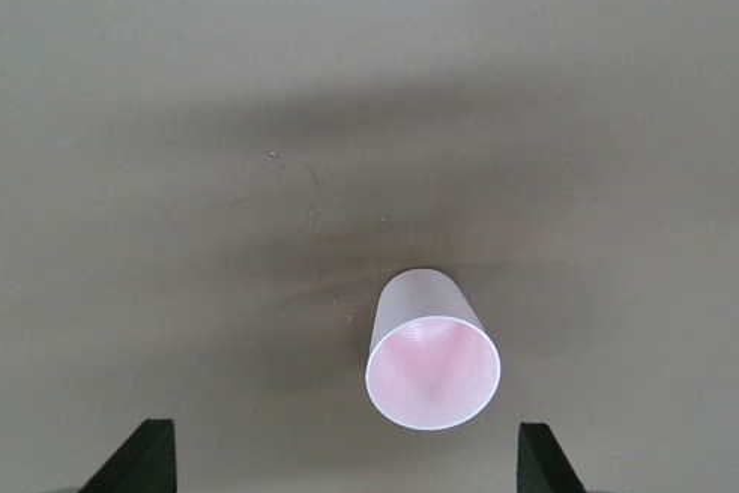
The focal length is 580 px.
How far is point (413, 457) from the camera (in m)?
0.451
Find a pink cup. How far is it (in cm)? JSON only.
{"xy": [419, 393], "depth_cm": 36.0}
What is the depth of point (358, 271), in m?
0.389
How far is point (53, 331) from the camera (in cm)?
39.2
